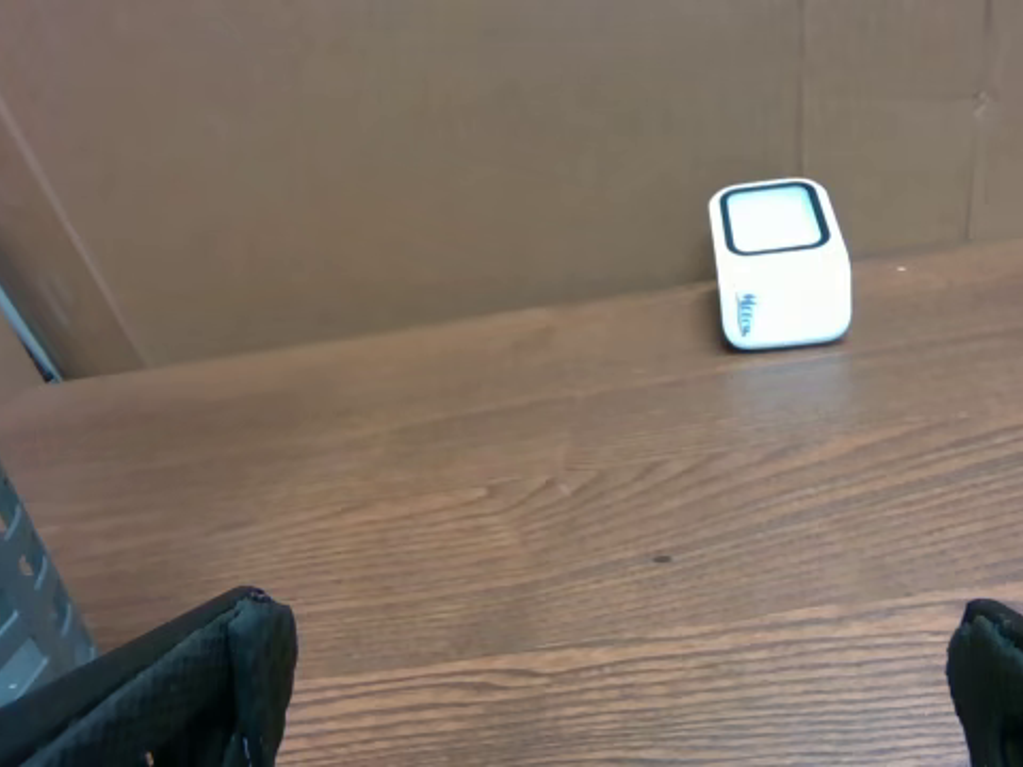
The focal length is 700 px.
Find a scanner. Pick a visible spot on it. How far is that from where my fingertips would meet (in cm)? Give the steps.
Where the fingertips would meet: pixel (609, 630), depth ~ 9.5 cm
Scanner: pixel (778, 260), depth ~ 47.9 cm
Ahead = object depth - fingertip depth = 47.9 - 9.5 = 38.4 cm
Right of the fingertips ~ 11.3 cm
Down from the fingertips ~ -12.0 cm
Straight-line distance = sqrt(ahead**2 + right**2 + down**2) = sqrt(38.4**2 + 11.3**2 + (-12.0)**2) = 41.8 cm
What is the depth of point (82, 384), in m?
0.635
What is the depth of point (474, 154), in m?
0.585
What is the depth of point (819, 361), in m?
0.478
